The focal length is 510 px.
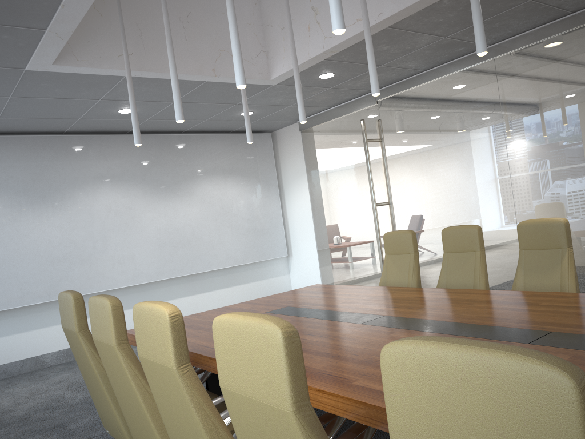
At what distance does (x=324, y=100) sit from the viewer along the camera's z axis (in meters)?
8.10

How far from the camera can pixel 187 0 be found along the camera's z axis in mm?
5864

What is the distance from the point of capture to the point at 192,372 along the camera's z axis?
214cm

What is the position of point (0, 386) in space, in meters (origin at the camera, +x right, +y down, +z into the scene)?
(-3.90, 2.24, 6.78)

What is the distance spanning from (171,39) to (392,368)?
3.85m

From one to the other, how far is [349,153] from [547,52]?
3475mm

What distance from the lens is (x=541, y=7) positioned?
5212 millimetres

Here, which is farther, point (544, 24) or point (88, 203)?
point (88, 203)

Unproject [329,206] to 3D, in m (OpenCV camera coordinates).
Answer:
(0.67, -0.23, 9.11)

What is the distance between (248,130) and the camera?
19.1 feet

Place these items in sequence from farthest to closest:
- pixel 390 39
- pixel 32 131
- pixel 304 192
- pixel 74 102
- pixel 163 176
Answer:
pixel 304 192, pixel 163 176, pixel 32 131, pixel 74 102, pixel 390 39

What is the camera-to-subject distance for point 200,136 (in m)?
9.17

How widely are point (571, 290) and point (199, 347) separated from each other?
296 centimetres

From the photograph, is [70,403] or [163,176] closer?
[70,403]

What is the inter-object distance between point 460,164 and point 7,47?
214 inches

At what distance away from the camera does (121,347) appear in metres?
2.72

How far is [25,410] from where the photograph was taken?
5.60 meters

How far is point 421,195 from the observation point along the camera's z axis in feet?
24.5

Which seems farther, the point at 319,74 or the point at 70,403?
the point at 319,74

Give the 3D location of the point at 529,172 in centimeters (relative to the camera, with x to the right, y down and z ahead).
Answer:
(288, -57, 616)

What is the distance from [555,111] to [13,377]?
26.0 ft

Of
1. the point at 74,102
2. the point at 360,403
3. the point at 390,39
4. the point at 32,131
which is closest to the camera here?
the point at 360,403

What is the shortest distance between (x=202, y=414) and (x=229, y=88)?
17.1 feet
